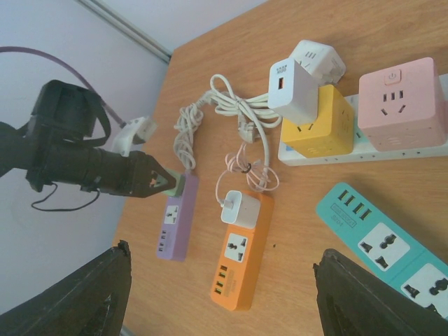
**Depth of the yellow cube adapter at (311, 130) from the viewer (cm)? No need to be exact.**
around 29 cm

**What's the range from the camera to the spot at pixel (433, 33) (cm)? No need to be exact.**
around 32 cm

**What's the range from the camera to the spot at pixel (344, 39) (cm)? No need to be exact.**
around 40 cm

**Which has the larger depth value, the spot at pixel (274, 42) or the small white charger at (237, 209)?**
the spot at pixel (274, 42)

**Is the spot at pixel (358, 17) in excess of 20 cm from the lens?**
yep

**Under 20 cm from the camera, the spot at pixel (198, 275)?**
nope

